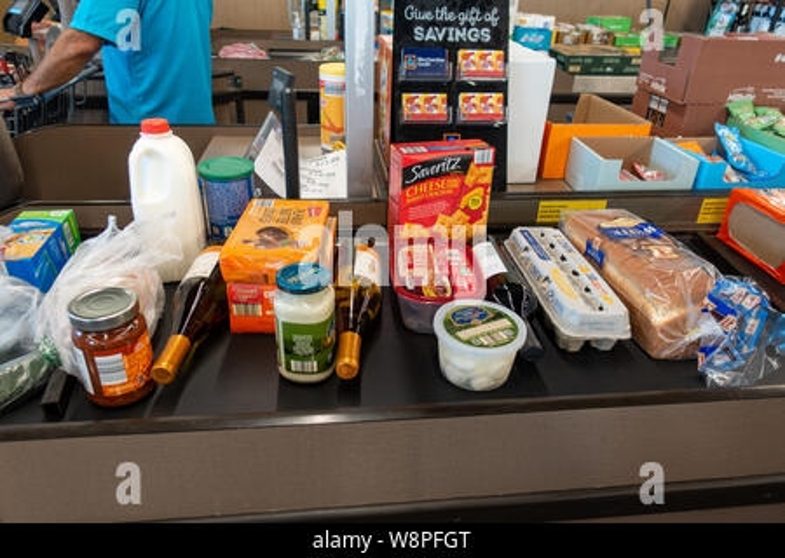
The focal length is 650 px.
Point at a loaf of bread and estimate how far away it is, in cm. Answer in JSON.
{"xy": [646, 278], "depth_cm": 99.7}
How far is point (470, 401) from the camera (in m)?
0.86
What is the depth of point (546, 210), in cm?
126.1
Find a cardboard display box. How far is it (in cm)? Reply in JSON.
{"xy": [527, 110], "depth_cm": 131.6}
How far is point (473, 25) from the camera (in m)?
1.18
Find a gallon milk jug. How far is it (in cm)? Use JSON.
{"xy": [168, 192], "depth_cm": 99.4}
